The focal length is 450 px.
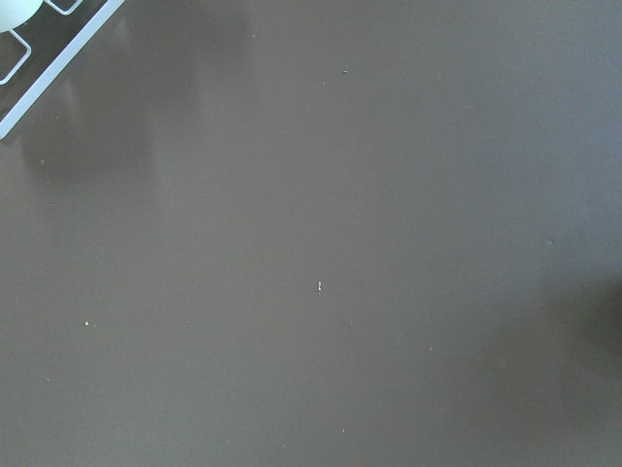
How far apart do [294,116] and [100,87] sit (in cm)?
18.4

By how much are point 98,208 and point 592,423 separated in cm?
46.4

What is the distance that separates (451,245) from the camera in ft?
1.281

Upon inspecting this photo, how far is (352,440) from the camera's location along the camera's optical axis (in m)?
0.381

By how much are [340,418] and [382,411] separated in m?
0.036

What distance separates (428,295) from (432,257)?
0.033 meters

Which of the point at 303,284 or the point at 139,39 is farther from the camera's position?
the point at 139,39

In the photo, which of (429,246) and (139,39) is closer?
(429,246)

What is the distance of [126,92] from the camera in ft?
1.370

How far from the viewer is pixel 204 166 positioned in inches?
16.06

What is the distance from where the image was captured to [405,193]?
0.396 metres

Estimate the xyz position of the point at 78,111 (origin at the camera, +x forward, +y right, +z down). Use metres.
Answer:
(0.419, -0.216, -0.116)

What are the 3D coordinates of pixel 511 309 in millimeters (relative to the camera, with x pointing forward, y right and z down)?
(383, 170, 62)

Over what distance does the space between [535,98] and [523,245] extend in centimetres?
13.0

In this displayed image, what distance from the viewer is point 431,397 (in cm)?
38.1

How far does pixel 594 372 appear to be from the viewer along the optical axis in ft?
1.232

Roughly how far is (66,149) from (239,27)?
19.5 cm

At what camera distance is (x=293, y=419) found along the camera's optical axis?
15.16 inches

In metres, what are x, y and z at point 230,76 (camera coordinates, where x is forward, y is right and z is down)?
(0.414, -0.074, -0.146)

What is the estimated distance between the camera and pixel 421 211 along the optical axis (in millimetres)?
394
